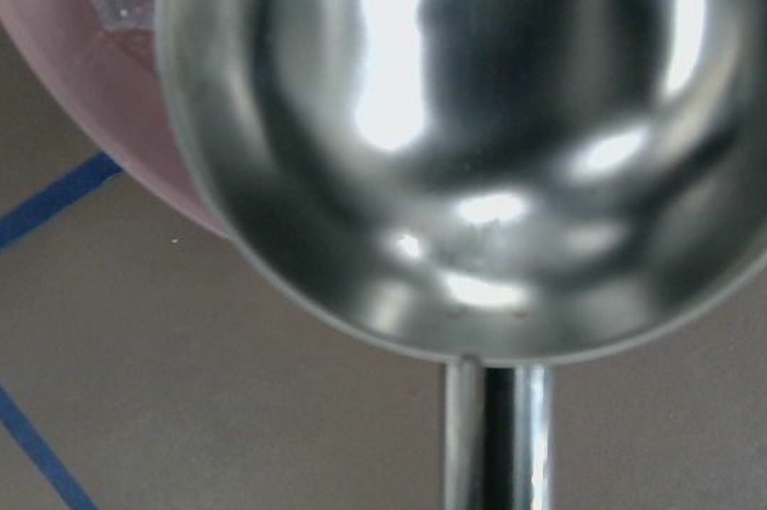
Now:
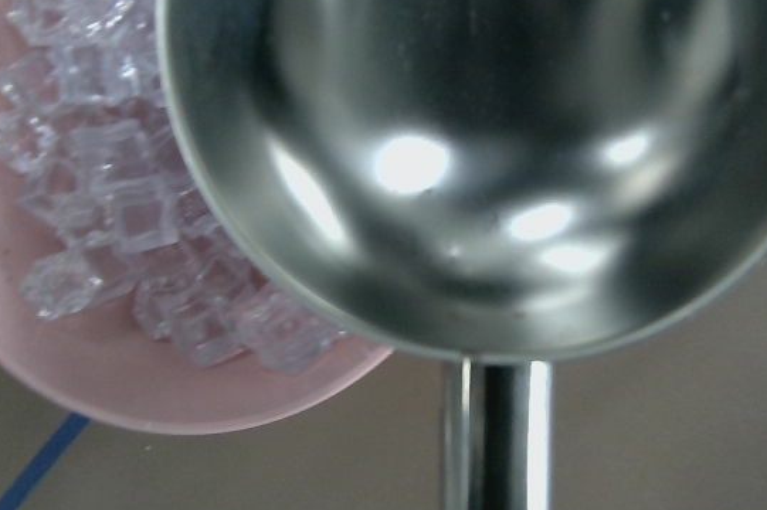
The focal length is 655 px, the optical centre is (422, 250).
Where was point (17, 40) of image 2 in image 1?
out of view
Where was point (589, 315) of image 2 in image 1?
moved
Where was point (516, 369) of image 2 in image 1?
moved
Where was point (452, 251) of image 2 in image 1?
moved
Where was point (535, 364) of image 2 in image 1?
on the gripper
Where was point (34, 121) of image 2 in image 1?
out of view
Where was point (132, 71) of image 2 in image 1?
out of view
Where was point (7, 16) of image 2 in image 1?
out of view
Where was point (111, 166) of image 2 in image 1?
out of view
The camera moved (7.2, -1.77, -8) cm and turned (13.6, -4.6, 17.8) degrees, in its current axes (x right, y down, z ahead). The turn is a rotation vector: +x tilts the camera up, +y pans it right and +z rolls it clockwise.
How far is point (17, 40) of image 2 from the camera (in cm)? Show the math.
Match in image 1: out of view, so can't triangulate
Depth: about 24.0 cm
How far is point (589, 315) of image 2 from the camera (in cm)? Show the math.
Match in image 1: it moved, so can't triangulate
Depth: about 11.0 cm
